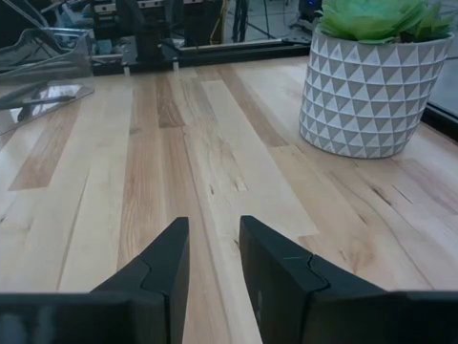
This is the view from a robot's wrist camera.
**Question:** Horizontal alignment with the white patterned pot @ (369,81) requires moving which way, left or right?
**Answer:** right

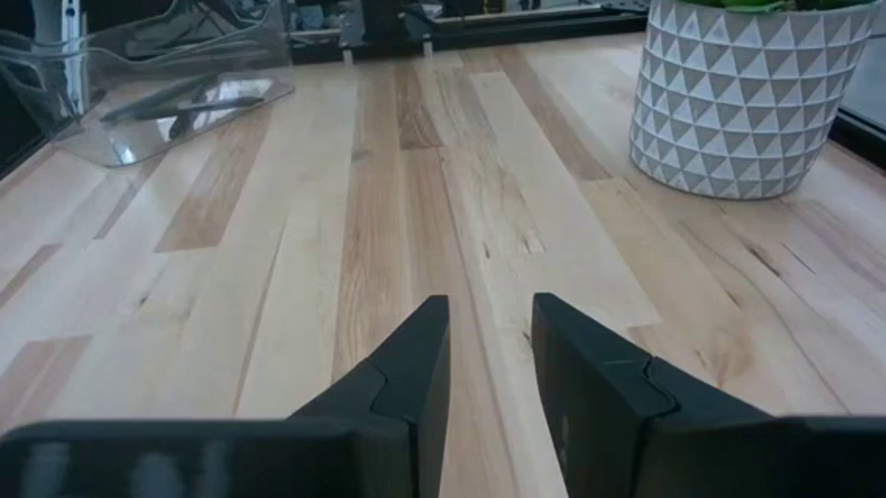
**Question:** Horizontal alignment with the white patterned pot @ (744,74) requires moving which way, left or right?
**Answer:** right

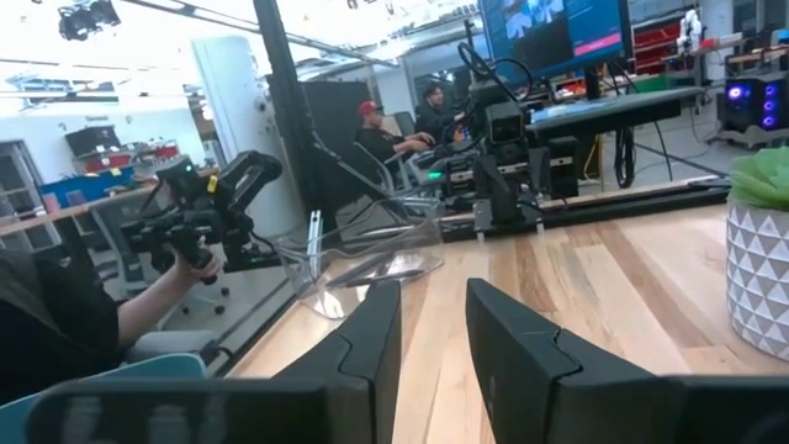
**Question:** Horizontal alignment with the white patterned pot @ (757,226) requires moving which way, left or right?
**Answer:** right

